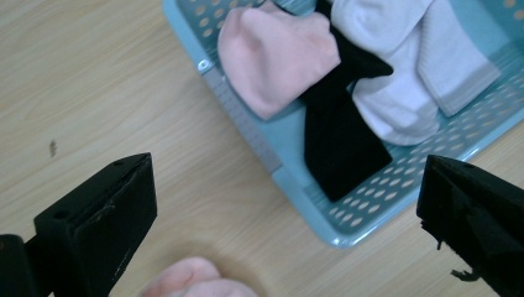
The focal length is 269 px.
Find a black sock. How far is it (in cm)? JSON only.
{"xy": [337, 142], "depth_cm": 24.6}
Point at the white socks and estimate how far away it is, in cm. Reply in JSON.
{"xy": [400, 68], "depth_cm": 25.8}
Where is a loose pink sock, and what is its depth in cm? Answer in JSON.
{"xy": [198, 278], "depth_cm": 22.7}
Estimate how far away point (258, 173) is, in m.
0.25
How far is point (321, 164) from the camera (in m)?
0.24
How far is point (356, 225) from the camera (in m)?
0.17
